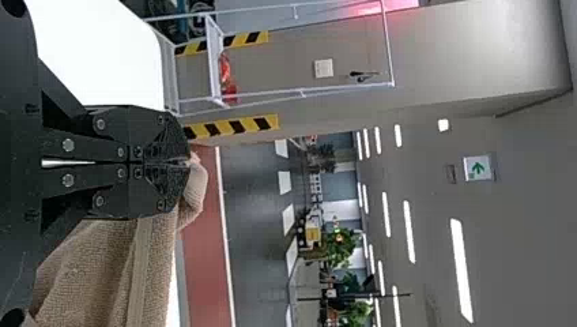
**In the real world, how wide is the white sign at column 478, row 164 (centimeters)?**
24.1 centimeters, roughly.

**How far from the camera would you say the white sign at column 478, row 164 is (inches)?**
About 108.2 inches.

